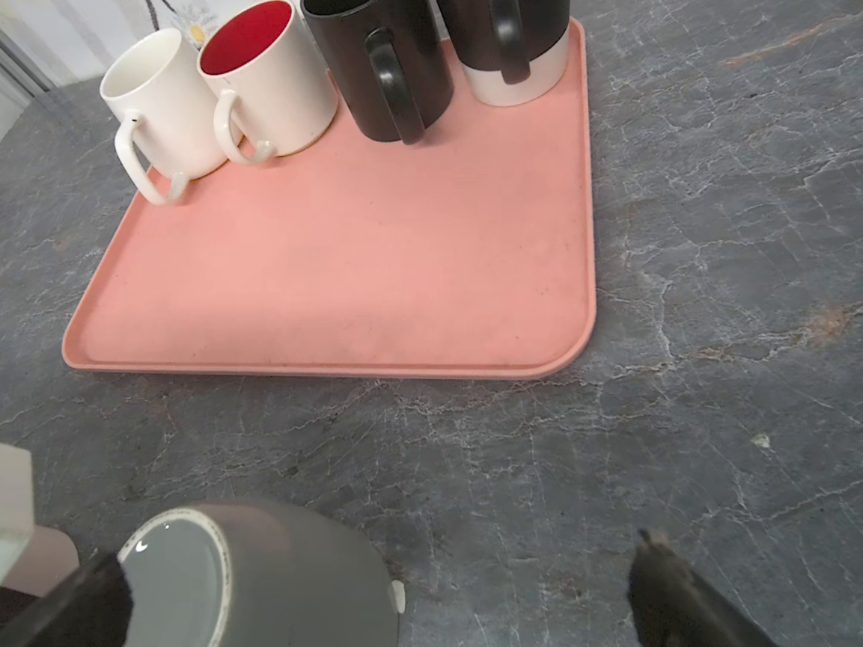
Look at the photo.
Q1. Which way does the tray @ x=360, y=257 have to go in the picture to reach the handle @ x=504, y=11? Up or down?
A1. Up

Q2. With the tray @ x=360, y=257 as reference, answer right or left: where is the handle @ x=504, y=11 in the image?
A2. Right

